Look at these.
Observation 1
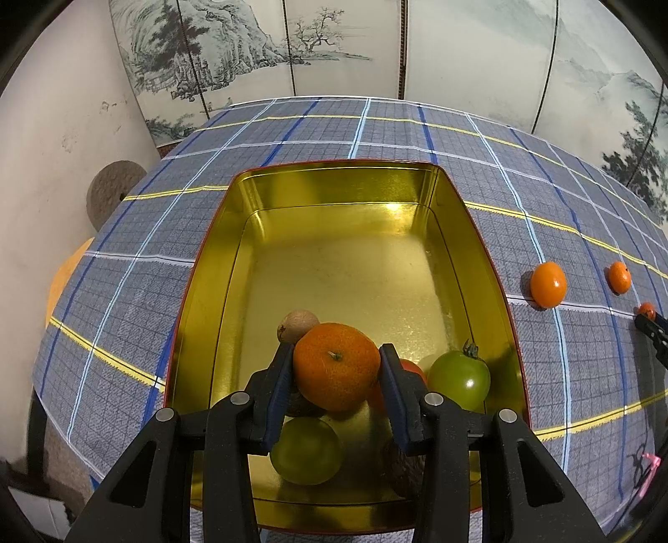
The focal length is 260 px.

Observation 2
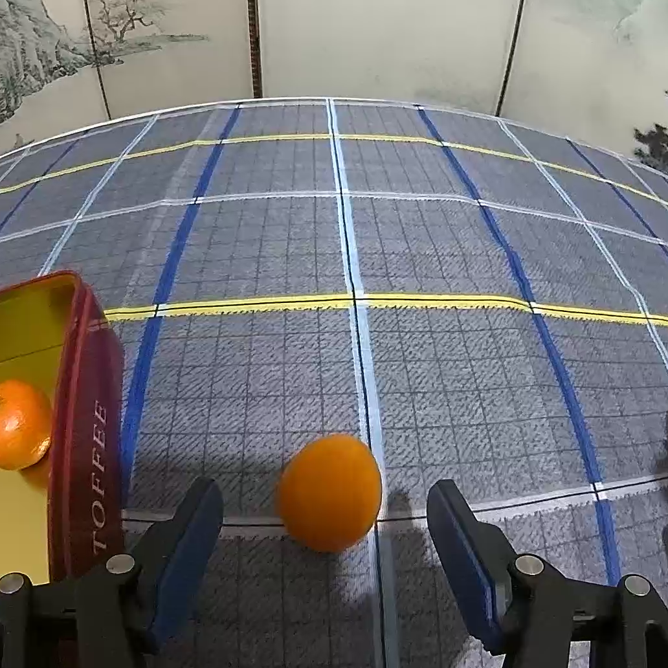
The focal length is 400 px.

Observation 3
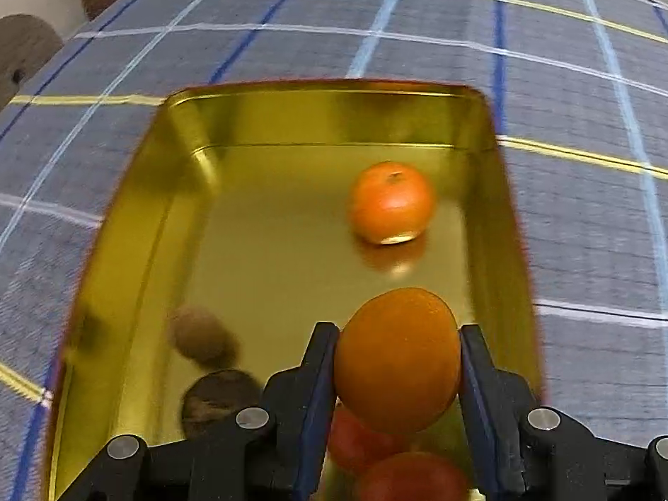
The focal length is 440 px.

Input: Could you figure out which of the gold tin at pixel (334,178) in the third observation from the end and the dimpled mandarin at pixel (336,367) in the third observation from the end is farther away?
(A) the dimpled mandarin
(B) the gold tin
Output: B
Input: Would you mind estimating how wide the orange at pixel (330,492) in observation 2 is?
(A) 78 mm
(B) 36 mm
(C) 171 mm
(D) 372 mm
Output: B
